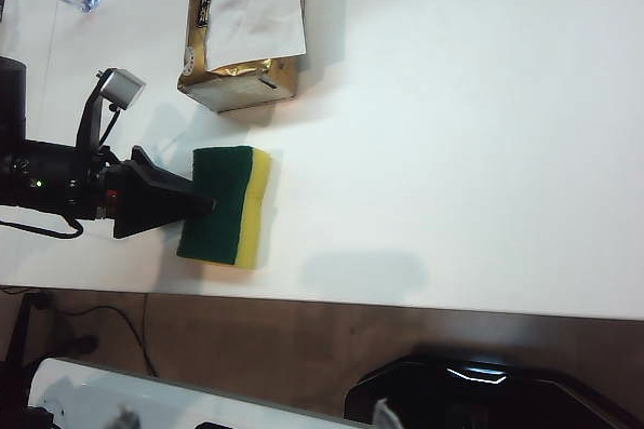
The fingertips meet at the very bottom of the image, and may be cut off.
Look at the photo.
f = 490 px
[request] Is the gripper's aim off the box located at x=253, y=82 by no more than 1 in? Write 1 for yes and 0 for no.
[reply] 0
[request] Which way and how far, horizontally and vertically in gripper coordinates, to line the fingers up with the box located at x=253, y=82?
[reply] left: 1.6 in, down: 1.4 in
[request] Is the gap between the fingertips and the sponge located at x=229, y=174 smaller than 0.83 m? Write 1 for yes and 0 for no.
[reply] 1
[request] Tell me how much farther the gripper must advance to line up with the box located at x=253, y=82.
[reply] 13.7 in
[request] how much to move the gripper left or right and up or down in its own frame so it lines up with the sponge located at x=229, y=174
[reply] left: 2.5 in, down: 4.1 in
